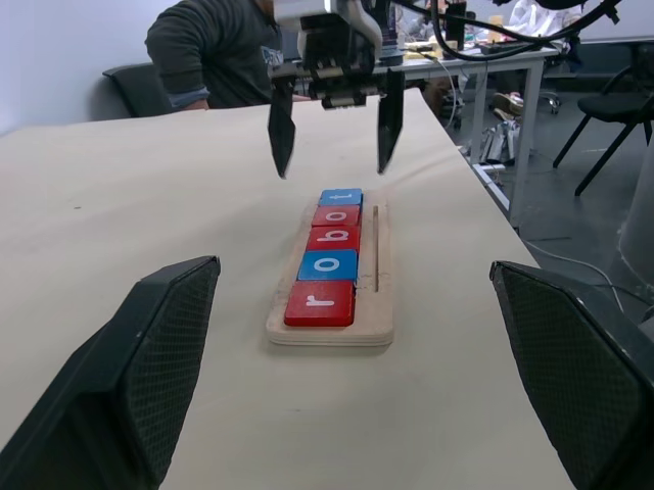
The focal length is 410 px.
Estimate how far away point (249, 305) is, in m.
0.219
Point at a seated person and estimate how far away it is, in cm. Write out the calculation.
Location: (215, 52)
Endpoints: (148, 54), (262, 54)
Apparent size = 262 - 148 = 114 px
Physical size: about 29.8 cm
Depth = focal length * physical size / apparent size = 410 * 29.8 / 114 = 107.2 cm
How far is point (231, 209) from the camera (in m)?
0.330
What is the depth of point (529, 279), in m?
0.086
